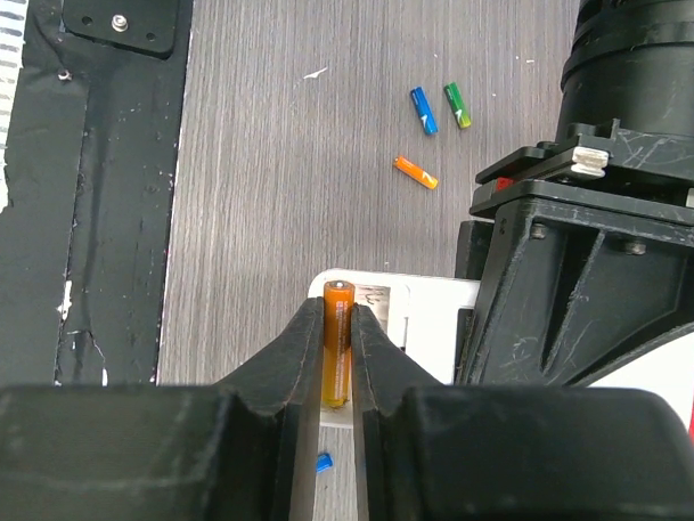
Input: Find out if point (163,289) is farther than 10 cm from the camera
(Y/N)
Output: Y
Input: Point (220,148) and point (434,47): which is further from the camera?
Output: point (434,47)
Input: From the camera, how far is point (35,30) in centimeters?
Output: about 28.8 cm
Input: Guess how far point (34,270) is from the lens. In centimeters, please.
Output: about 28.2 cm
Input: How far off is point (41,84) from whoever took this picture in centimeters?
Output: about 28.8 cm
